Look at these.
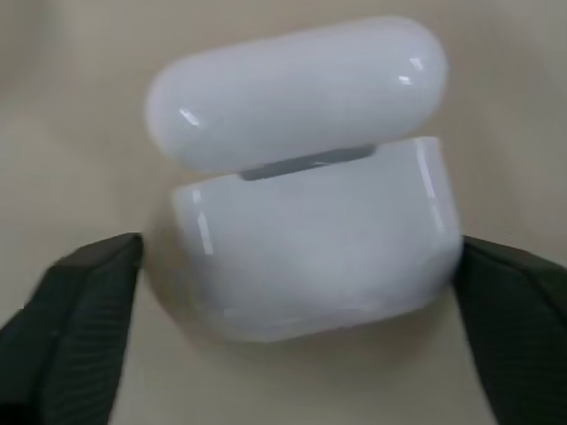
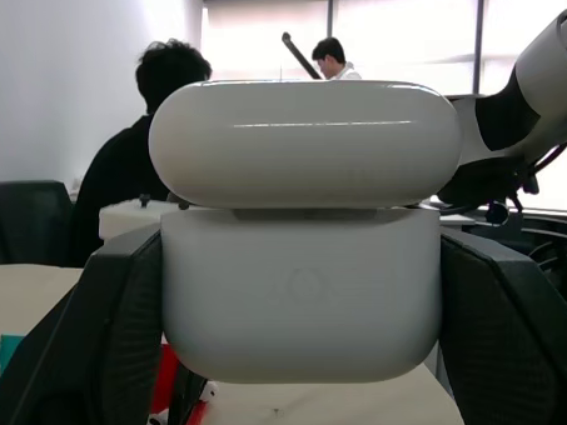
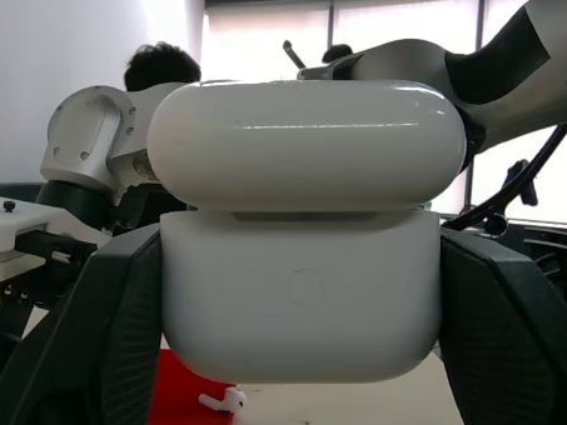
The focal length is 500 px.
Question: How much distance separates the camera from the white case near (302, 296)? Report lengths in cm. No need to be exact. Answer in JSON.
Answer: {"value_cm": 9}

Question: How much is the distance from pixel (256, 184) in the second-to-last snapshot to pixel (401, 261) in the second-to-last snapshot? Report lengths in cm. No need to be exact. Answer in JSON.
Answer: {"value_cm": 3}

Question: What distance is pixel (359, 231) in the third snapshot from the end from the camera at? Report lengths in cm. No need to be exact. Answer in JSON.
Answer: {"value_cm": 8}

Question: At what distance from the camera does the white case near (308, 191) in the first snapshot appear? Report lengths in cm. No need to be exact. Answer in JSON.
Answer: {"value_cm": 8}

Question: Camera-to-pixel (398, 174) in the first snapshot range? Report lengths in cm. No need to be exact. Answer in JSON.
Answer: {"value_cm": 9}

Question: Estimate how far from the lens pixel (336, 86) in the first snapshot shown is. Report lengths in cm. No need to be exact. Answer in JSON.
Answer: {"value_cm": 7}

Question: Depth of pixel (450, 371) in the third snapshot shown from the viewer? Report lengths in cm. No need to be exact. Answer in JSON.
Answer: {"value_cm": 9}

